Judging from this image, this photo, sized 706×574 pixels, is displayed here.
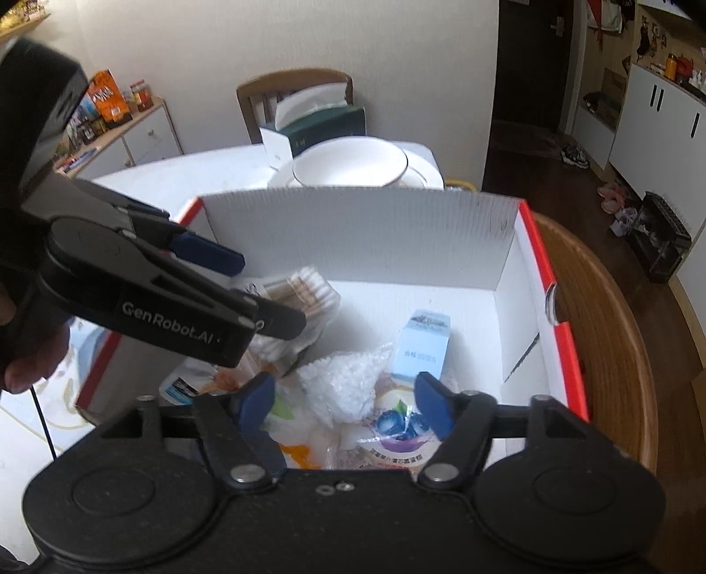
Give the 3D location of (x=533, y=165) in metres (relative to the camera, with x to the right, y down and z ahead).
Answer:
(1.316, -0.955, 1.896)

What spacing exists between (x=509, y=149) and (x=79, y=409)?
8.554 feet

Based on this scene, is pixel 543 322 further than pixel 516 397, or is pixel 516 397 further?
pixel 516 397

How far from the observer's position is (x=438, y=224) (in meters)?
0.257

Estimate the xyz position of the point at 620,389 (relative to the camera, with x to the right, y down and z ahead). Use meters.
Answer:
(0.252, 0.080, 0.215)

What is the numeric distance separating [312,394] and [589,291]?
0.296 m

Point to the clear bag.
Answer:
(342, 384)

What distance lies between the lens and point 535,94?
2034 millimetres

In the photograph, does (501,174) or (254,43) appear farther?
(501,174)

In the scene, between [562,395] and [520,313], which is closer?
[562,395]

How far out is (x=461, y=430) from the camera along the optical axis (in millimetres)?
74

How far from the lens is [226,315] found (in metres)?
0.118

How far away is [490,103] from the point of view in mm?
966

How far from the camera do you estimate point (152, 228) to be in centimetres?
16.6

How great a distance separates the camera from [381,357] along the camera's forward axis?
0.205 metres

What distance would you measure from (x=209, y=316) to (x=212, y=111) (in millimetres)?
1362

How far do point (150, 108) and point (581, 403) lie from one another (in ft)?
5.018

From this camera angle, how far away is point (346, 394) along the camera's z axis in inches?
7.60
